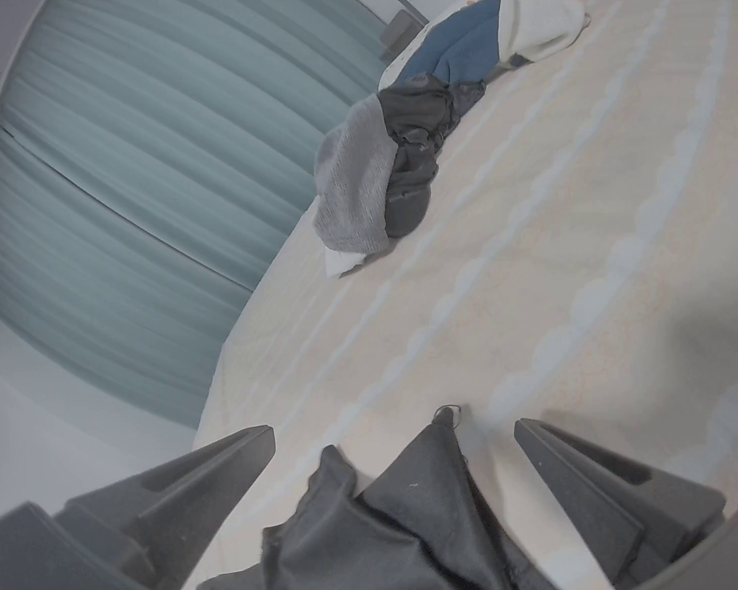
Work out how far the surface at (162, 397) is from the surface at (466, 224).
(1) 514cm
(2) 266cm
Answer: 2
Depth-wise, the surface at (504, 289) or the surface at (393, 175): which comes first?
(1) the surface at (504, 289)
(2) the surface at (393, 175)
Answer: 1
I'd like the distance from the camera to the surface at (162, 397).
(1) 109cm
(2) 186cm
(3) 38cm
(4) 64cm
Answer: 2
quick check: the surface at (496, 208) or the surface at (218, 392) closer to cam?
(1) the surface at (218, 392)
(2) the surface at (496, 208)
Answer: 2
